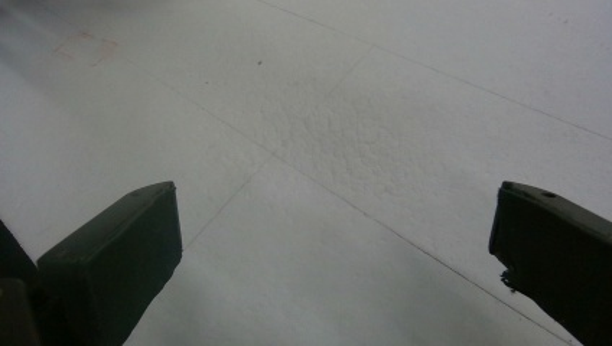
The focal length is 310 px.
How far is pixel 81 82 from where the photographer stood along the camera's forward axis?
203 millimetres

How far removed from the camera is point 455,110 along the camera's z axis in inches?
6.27

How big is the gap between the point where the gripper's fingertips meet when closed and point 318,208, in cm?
3.1

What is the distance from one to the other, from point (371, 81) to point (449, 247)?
9.6cm

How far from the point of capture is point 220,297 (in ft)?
0.422

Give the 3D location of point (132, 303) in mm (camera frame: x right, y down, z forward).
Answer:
(-37, 28, 67)

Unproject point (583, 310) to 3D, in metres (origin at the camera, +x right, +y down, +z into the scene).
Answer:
(0.059, 0.029, 0.066)

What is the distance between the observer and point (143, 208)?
0.073m

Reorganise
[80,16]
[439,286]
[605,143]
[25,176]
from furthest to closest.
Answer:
[80,16], [25,176], [605,143], [439,286]

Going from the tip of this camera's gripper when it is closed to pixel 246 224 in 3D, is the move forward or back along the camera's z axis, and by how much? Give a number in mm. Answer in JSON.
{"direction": "forward", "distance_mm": 30}

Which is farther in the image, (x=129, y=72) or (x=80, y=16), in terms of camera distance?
(x=80, y=16)

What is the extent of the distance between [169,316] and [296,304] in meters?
0.053

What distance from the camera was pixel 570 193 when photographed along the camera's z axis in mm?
133

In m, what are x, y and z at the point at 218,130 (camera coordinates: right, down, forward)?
(-0.047, -0.023, 0.171)

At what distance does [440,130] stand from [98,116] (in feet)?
0.635

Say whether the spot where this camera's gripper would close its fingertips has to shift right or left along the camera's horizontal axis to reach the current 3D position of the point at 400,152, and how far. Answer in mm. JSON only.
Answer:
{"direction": "right", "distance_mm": 37}

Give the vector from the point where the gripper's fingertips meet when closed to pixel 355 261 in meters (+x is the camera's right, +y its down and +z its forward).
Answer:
(0.012, 0.030, 0.017)

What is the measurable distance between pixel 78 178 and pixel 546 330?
0.221 m

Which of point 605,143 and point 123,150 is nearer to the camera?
point 605,143

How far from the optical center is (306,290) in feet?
0.414

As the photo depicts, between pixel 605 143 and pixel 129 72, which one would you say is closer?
pixel 605 143

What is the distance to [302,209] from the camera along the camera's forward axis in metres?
0.143

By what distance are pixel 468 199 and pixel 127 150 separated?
0.570ft

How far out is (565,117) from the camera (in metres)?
0.150

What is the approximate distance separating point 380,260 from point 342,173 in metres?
0.043

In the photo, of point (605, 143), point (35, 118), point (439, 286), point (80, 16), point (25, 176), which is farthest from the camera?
point (80, 16)

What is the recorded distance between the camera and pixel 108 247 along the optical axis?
0.060 meters
